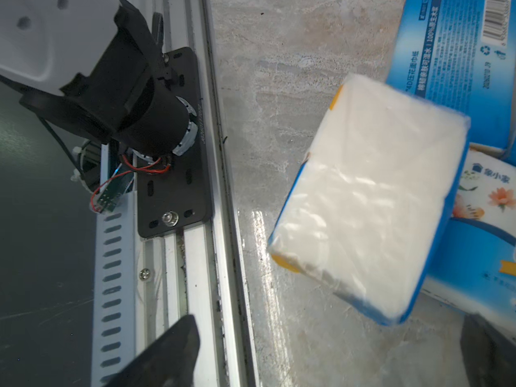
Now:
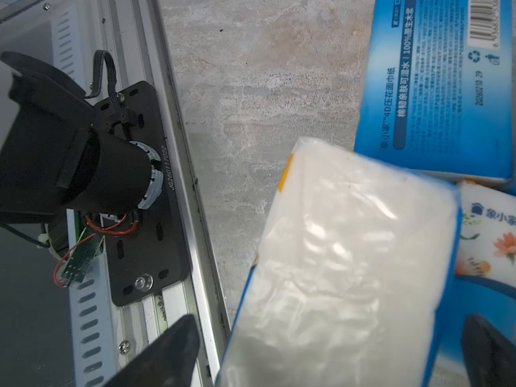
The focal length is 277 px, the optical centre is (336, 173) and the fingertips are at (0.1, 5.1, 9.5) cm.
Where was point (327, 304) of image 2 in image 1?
[362, 188]
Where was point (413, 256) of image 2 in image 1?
[431, 160]
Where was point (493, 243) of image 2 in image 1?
[488, 195]
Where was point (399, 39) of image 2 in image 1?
[424, 29]
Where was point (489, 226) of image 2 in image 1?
[486, 182]
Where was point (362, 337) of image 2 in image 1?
[388, 212]
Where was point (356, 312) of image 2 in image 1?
[385, 195]
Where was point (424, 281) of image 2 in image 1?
[438, 178]
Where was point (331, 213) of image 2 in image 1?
[370, 126]
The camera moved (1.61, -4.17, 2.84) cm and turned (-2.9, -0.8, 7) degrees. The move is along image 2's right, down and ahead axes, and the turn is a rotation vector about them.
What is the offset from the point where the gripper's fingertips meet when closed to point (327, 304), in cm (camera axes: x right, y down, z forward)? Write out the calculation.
Match in image 1: (362, 188)
Lens distortion: small
With the camera's turn undone = (362, 188) rotated by (2.9, 0.8, -7) degrees = (367, 170)
Shift in y = 170 - 304 = -134 px
Pixels from centre = 170 - 173 = -3 px
Depth = (focal length · move down - pixels from centre · move ahead) / shift = (277 · (-4.17) - (-3) · 2.84) / (-134) = (-1155.09 - (-8.52)) / (-134) = -1146.57 / (-134) = 8.6 cm
Right of the camera ≈ -0.3 cm
Down from the camera ≈ 3.8 cm
Offset = (right, down, depth) - fingertips = (-0.3, 3.8, 8.6) - (0.1, 5.1, 9.5) = (-0.4, -1.3, -0.9) cm
Between the fingers? maybe
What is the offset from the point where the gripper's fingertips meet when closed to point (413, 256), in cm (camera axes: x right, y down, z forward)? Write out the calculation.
Match in image 1: (431, 160)
Lens distortion: small
With the camera's turn undone = (431, 160) rotated by (2.9, 0.8, -7) degrees = (433, 134)
Shift in y = 134 - 256 = -122 px
Pixels from centre = 134 - 173 = -39 px
Depth = (focal length · move down - pixels from centre · move ahead) / shift = (277 · (-4.17) - (-39) · 2.84) / (-122) = (-1155.09 - (-110.76)) / (-122) = -1044.33 / (-122) = 8.6 cm
Right of the camera ≈ 2.4 cm
Down from the camera ≈ 2.4 cm
Offset = (right, down, depth) - fingertips = (2.4, 2.4, 8.6) - (0.1, 5.1, 9.5) = (2.3, -2.7, -0.9) cm
Between the fingers? no
